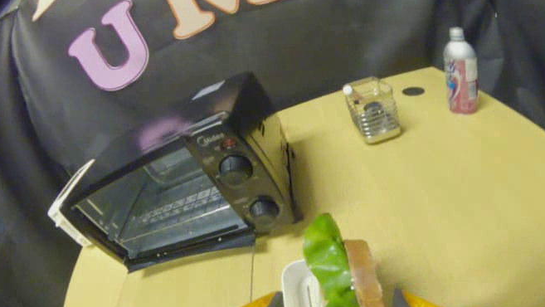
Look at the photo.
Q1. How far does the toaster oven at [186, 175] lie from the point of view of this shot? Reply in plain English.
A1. Roughly 55.3 cm from the viewpoint.

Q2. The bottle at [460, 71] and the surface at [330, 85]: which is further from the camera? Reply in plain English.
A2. I think the surface at [330, 85].

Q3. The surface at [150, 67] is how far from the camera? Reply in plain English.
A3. That's 72.2 cm.

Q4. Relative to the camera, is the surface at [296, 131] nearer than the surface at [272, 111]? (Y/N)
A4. N

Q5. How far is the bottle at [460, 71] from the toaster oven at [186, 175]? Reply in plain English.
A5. About 57.7 cm apart.

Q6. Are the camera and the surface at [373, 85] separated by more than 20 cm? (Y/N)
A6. Y

